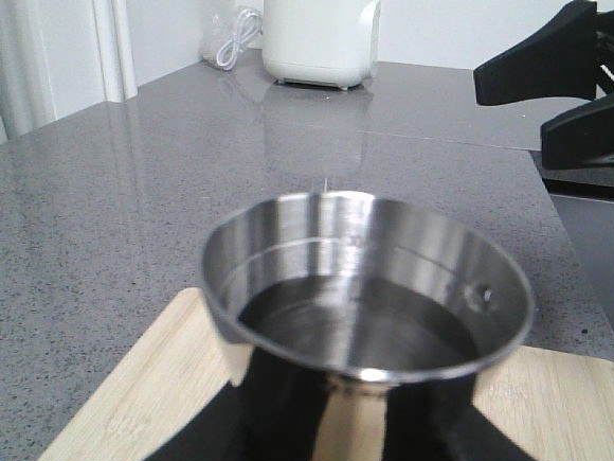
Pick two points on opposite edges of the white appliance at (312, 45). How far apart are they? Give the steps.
Physical size ≈ 21.2 cm
Endpoints: (262, 45), (377, 45)
Apparent size = 377 − 262 = 115 px
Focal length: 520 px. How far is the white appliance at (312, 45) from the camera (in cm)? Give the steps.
Distance from the camera = focal length × physical size ÷ apparent size = 520 × 21.2 ÷ 115 = 95.9 cm
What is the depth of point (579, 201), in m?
0.745
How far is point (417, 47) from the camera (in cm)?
122.9
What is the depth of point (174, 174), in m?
0.569
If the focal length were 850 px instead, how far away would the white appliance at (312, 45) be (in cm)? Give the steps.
Distance from the camera = focal length × physical size ÷ apparent size = 850 × 21.2 ÷ 115 = 156.7 cm
